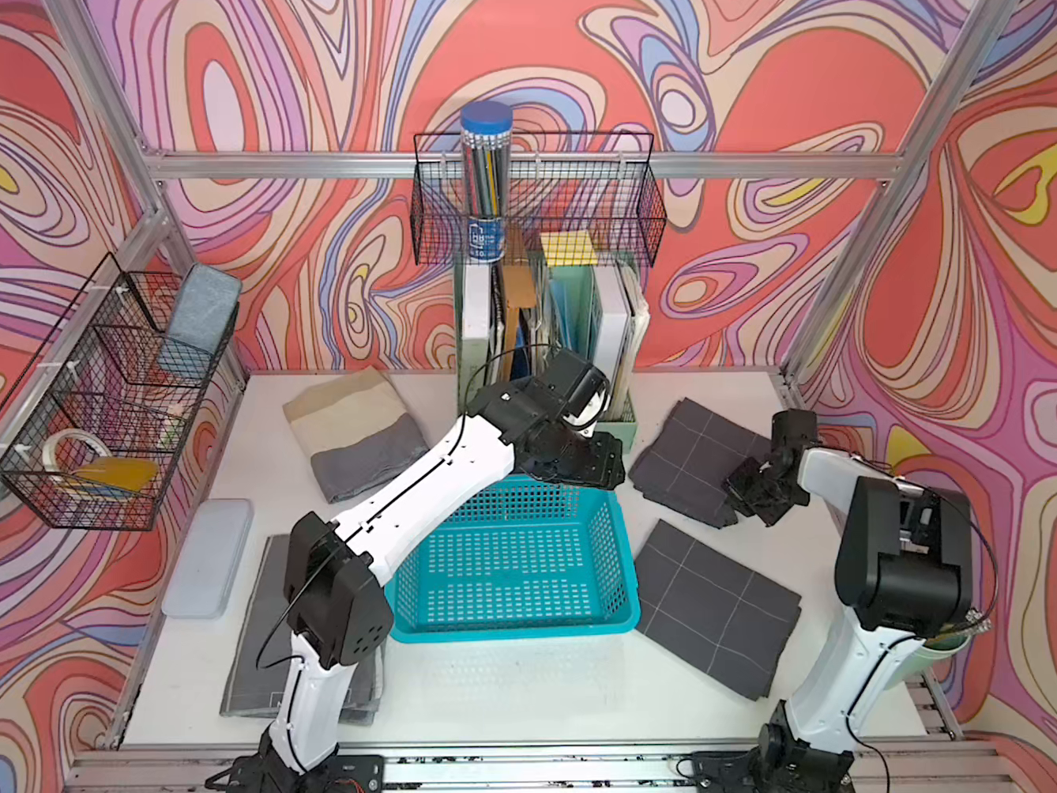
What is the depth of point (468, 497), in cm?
56.7
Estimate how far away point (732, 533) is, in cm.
98.3
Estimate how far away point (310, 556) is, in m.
0.498
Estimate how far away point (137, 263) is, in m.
0.879
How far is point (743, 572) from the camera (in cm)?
92.2
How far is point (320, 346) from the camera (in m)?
1.219
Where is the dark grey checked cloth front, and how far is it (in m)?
(727, 621), 0.884 m
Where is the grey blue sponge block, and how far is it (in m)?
(206, 302), 0.822 m
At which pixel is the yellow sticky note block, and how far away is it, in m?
(559, 247), 0.931 m
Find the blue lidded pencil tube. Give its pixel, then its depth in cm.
(485, 124), 71.9 cm
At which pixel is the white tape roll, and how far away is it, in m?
(50, 455), 0.669 m
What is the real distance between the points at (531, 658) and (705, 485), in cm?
44.0
